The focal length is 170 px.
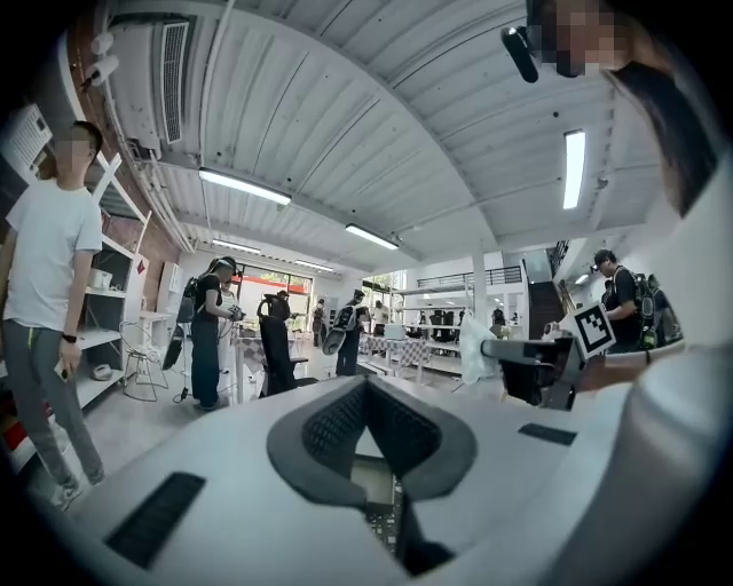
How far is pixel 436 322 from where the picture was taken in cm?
395.0

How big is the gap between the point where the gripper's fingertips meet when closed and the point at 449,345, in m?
3.756

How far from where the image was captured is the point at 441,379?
285.3cm

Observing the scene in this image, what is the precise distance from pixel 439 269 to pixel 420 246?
236.4cm

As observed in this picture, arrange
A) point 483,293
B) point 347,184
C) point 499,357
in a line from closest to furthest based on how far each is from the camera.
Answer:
point 499,357 → point 347,184 → point 483,293

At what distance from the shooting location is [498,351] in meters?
0.194

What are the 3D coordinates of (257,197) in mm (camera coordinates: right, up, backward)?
(-1791, 1576, -2395)

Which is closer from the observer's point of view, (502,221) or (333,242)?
(502,221)

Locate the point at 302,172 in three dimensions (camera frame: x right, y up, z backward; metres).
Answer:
(-0.823, 1.597, -1.961)

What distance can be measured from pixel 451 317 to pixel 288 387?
377.6 centimetres

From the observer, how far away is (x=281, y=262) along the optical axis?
198.91 inches

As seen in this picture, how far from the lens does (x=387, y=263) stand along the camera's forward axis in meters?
5.115

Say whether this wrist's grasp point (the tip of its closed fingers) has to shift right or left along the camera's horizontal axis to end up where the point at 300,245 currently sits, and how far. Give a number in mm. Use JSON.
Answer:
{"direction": "left", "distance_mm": 1661}

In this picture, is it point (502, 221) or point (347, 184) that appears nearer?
point (347, 184)

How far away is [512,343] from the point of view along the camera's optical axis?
17.9cm

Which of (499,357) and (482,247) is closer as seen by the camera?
(499,357)

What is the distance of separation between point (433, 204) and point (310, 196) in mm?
1935

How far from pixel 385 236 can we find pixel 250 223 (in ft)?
9.685

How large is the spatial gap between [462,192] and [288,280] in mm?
5154

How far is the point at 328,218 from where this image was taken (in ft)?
8.839

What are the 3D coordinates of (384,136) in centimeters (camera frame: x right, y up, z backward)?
(20.4, 163.4, -144.9)

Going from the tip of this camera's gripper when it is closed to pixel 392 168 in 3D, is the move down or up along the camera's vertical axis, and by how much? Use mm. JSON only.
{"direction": "up", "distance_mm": 1596}

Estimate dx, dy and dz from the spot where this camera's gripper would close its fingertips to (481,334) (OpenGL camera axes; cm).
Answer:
(15.8, -0.8, -10.5)

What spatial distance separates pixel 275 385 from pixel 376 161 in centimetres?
242.7

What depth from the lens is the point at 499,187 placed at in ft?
5.982

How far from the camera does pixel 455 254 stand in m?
3.832

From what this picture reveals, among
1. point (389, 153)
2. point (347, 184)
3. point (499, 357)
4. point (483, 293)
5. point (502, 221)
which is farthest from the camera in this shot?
point (483, 293)
